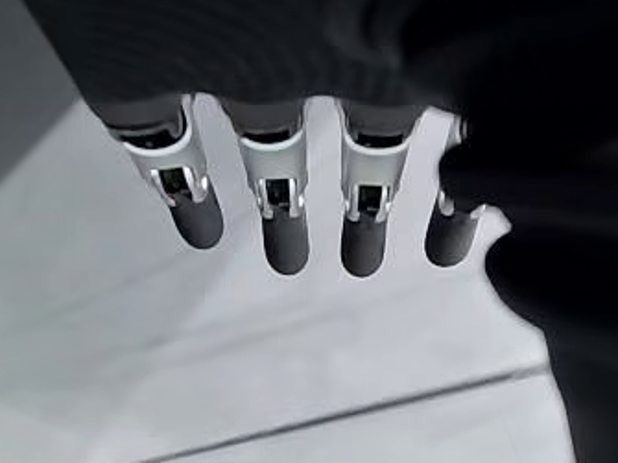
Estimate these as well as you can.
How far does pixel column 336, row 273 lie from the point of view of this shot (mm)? 345
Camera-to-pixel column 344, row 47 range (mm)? 75
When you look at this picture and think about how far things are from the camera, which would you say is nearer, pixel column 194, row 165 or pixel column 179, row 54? pixel column 179, row 54
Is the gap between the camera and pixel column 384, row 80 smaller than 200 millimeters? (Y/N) Y.
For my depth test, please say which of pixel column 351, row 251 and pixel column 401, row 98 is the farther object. pixel column 351, row 251
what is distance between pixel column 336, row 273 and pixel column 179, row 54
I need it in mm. 267
